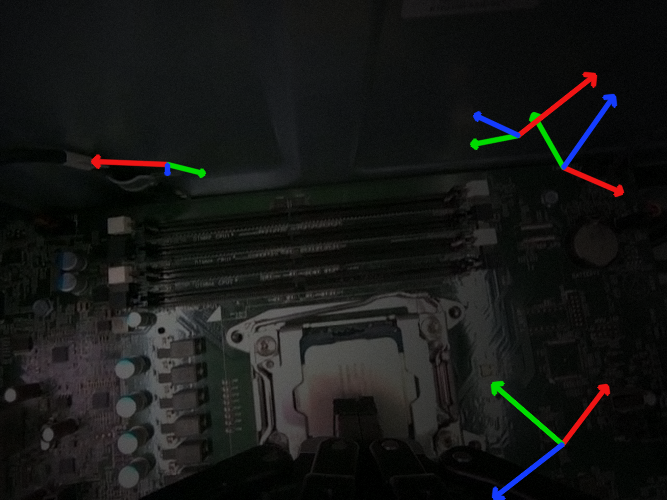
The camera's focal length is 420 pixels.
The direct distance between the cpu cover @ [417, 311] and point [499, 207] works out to 63 millimeters.
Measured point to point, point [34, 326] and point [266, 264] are 102 millimeters apart.
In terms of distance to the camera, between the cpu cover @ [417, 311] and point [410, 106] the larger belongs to the cpu cover @ [417, 311].
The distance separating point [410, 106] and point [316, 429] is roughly 126 millimeters.
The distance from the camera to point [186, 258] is 179 millimeters.
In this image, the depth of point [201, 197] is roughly 186 millimeters.
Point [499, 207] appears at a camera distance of 189 millimeters.
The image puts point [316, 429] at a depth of 165 millimeters.
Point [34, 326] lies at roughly 175 millimeters from the camera.
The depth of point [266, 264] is 178 millimeters.
